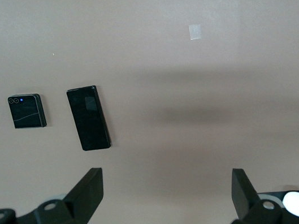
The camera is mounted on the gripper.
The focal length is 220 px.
**Question:** Set the gripper width for the small black phone at 26,111: how wide is it, in cm?
**Answer:** 8.0cm

**Question:** Guess how far the small black phone at 26,111 is from the lens. Answer in cm.
**Answer:** 52.6cm

